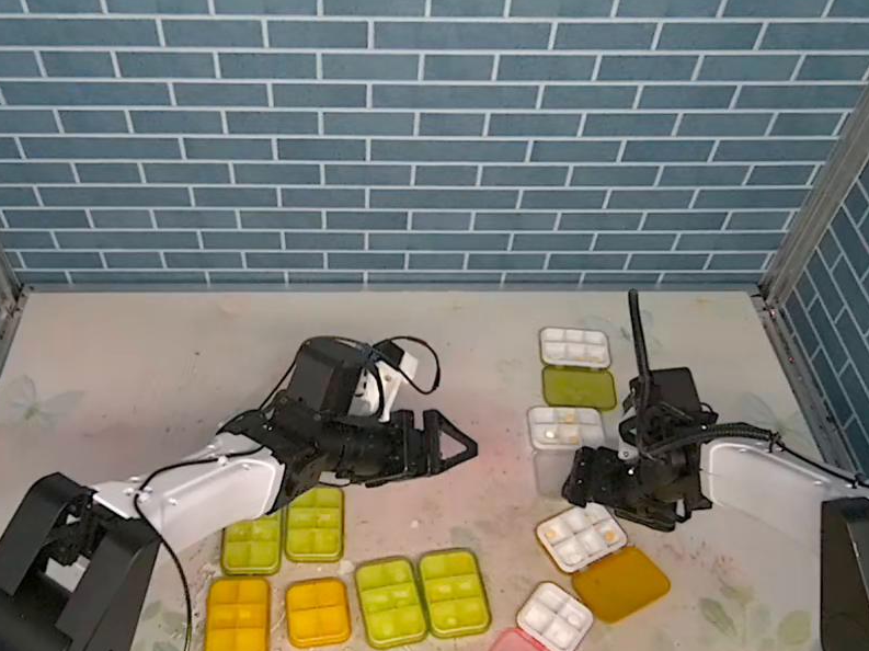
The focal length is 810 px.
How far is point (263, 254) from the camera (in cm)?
122.7
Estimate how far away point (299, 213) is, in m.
1.17
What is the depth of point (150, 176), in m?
1.12
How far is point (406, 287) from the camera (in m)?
1.27
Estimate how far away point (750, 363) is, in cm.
117.0
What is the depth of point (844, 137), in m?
1.06
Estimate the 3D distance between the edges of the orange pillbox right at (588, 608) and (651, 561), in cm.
9.5
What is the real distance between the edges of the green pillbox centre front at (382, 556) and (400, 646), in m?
0.10
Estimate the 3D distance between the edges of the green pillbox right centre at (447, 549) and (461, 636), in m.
0.10
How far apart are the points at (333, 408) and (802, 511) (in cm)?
38.9
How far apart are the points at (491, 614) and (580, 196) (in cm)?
58.9
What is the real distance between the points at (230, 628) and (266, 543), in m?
0.11
